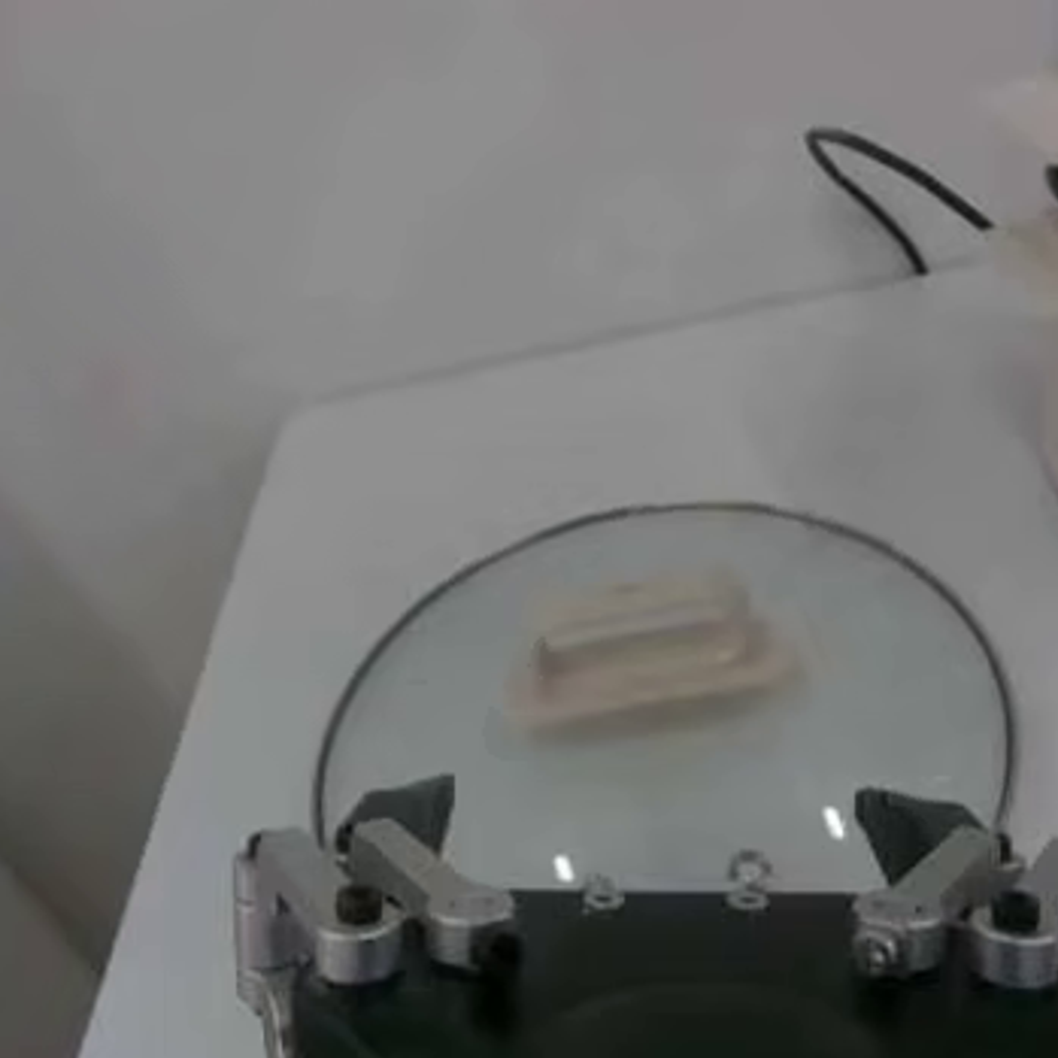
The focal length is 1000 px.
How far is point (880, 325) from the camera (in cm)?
64.9
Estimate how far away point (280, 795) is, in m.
0.42
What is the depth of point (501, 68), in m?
0.59
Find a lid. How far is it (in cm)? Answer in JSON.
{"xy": [692, 668], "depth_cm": 38.5}
